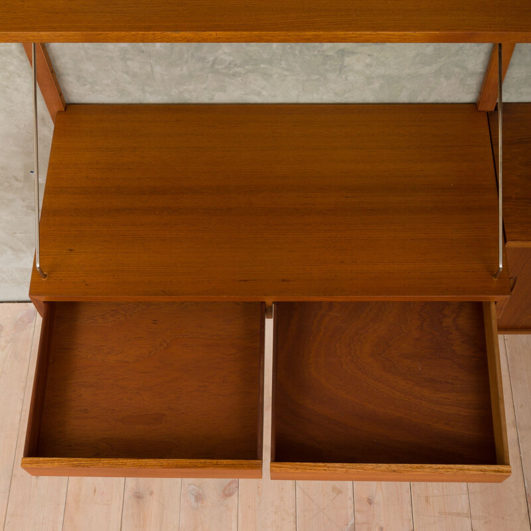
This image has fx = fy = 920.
What's the camera's distance to the teak wall unit at 251,251? No need to be exact.
=> 1.5 m
depth from camera for the metal support rod at 35,164
No need to be exact.
=> 1.4 m
Let me know the depth of the point at 206,441. No need to be exact.
=> 1.5 m
